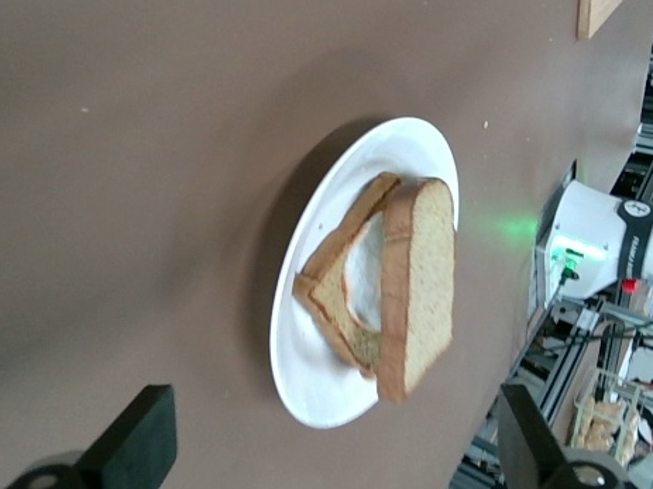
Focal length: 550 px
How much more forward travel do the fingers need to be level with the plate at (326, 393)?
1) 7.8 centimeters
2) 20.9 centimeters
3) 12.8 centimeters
2) 20.9 centimeters
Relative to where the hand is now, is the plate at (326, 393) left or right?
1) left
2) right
1) left
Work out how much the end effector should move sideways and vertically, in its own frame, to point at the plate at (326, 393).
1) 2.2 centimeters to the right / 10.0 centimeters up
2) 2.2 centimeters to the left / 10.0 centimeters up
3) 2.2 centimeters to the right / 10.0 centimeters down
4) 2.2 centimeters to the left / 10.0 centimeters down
4) 2.2 centimeters to the left / 10.0 centimeters down
